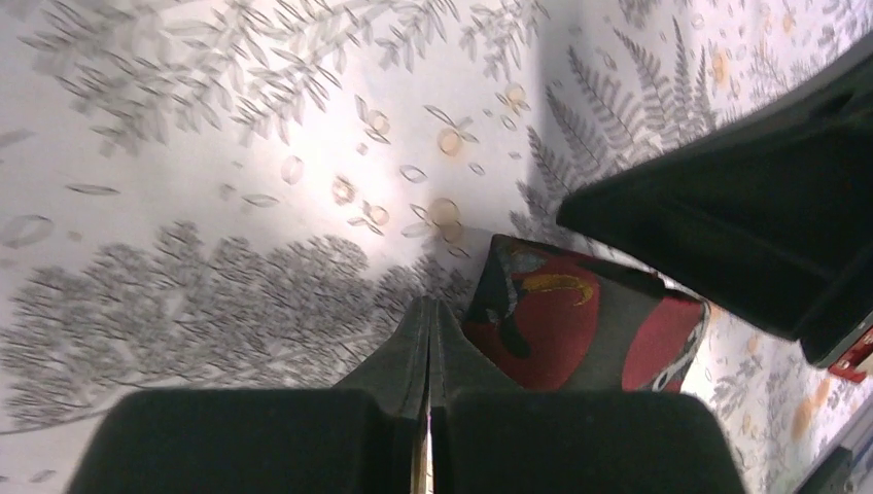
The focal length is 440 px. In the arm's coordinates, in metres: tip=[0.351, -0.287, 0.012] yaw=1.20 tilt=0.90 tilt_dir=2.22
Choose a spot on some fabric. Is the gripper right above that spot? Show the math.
Fabric: pixel (540, 324)
Where the gripper would land: (423, 303)
Error right in the picture ≈ 0.015 m
Error up in the picture ≈ 0.000 m
Picture right, in the arm's axes = (cos(yaw), sin(yaw)) = (cos(1.20), sin(1.20)) = (0.362, 0.932)
Picture up, in the arm's axes = (-sin(yaw), cos(yaw)) = (-0.932, 0.362)
Move = error right × picture right + error up × picture up = 0.015 × (0.362, 0.932) + 0.000 × (-0.932, 0.362) = (0.005, 0.014) m
New position = tip + move = (0.351, -0.287) + (0.005, 0.014) = (0.356, -0.273) m
Distance to move = √(0.005² + 0.014²) = 0.015 m
Lined up (within 0.02 m)? 0.015 < 0.02, so yes
